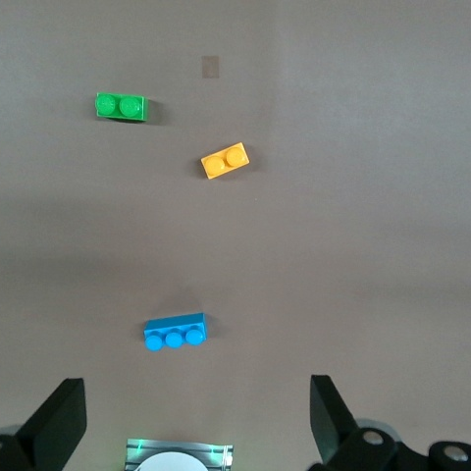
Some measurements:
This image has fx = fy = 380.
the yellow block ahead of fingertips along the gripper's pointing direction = 375 mm.
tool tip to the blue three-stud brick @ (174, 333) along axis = 417 mm.
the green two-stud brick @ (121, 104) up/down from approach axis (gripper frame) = 210 mm up.
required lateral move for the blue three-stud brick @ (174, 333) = Left.
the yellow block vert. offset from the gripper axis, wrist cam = 139 mm up.
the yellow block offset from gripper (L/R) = 13 mm to the right.
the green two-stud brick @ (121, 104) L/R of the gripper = Left.
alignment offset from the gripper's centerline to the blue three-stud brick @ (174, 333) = 68 mm to the left, then 120 mm down.
